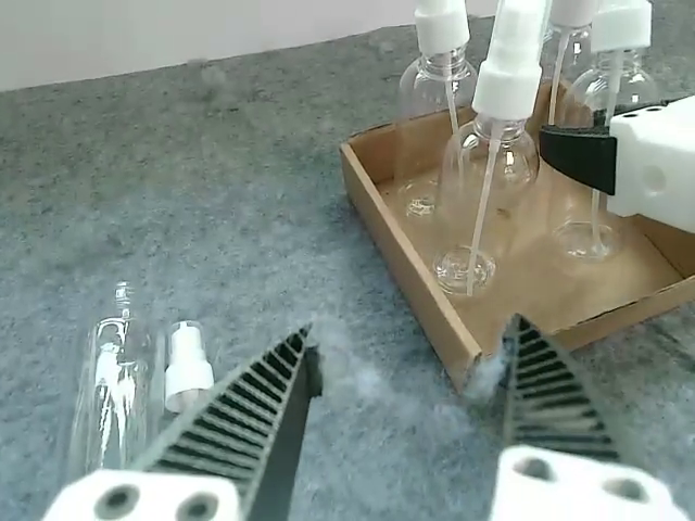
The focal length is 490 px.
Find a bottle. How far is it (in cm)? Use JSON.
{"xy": [438, 84], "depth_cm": 23.5}
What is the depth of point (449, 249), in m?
0.250
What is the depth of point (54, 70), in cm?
40.7
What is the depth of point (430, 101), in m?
0.243
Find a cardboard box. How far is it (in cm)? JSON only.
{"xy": [582, 304], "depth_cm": 26.0}
